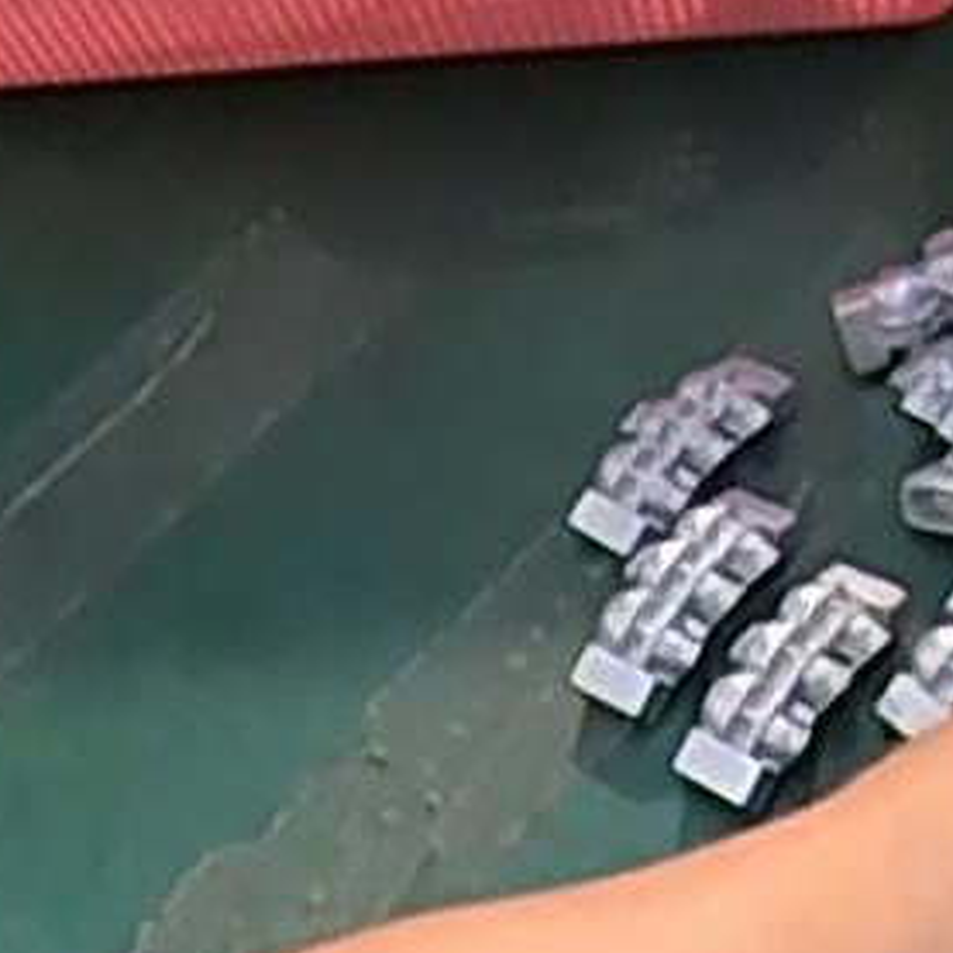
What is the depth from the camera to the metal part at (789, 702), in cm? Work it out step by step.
Edge pixels: (869, 572), (698, 788)
Real span across the line of sight ≈ 4.5 cm
Span in pixels = √((869 − 698)² + (788 − 572)²) = 275 px
Focal length ≈ 2250 px
Distance from the camera = focal length × real span / span in pixels = 2250 × 4.5 / 275 = 36.8 cm
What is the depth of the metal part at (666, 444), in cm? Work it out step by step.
Edge pixels: (581, 535), (758, 359)
Real span across the line of sight ≈ 4.5 cm
Span in pixels = √((758 − 581)² + (535 − 359)²) = 250 px
Distance from the camera = focal length × real span / span in pixels = 2250 × 4.5 / 250 = 40.5 cm
